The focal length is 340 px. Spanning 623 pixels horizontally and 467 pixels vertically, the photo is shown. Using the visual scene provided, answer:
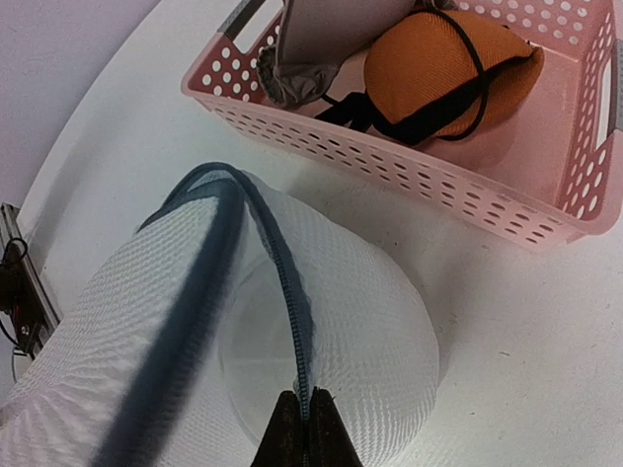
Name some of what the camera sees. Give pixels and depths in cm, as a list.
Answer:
- orange bra (439, 65): 18.9 cm

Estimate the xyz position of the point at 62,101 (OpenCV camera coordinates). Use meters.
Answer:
(-0.425, -0.228, 0.442)

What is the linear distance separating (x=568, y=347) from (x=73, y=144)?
635mm

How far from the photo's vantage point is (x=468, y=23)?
0.18 m

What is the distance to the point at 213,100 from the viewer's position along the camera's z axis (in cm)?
21.3

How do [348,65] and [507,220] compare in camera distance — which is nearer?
[507,220]

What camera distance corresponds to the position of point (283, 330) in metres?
0.21

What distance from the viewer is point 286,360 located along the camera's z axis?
210 mm

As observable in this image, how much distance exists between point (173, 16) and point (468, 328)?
22.62 inches

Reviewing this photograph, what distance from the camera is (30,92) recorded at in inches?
15.19

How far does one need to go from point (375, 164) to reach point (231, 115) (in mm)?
119

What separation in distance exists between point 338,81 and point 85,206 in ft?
1.11

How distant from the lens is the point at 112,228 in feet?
1.10

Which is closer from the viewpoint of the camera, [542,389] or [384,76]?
[542,389]

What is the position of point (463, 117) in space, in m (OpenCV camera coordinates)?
(0.098, -0.074, 0.196)

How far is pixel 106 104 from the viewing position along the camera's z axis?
16.67 inches

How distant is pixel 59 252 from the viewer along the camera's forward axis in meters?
0.36
